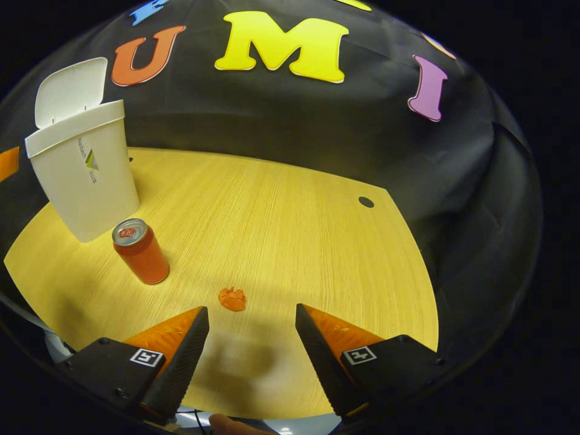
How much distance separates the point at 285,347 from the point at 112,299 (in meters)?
0.281

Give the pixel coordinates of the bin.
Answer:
[83, 175]

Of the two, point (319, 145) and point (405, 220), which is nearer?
point (319, 145)

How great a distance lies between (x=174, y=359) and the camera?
0.057 metres

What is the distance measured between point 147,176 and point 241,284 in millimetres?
465

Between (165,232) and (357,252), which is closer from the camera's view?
(165,232)

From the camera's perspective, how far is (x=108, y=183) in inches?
9.22

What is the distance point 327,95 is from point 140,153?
0.713 m

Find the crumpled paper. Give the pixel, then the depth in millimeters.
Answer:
(232, 298), 243 millimeters

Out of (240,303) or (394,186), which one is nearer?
(240,303)

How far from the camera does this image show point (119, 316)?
164 mm

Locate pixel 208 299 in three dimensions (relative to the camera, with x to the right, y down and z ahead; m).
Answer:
(-0.115, 0.138, 0.243)

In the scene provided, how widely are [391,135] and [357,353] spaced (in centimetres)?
64.6

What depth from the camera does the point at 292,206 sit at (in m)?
0.461

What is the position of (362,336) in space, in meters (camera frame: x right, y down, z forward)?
(0.048, 0.080, 0.091)

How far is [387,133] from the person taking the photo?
1.658ft

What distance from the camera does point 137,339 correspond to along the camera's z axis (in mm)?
63

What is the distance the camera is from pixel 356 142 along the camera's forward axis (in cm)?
55.3

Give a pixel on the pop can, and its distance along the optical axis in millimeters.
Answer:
[140, 251], 179 millimeters

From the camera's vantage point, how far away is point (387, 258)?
39.4 centimetres

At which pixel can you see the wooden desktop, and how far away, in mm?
(258, 205), 439 mm
